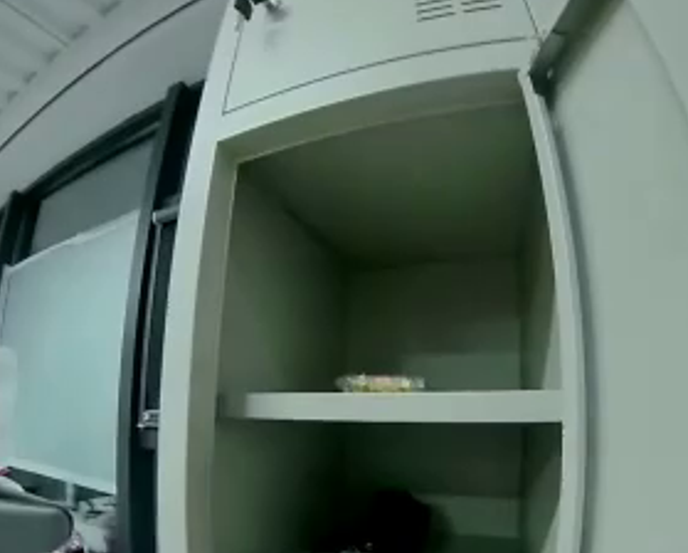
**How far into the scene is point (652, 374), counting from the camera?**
0.126 m.

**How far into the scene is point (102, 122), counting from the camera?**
1.775 m.

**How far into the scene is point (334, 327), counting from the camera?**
0.569 m.

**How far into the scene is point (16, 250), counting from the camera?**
2.059 m.

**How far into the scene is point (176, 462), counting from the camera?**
0.226 m.

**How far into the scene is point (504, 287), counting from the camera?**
0.559 m.

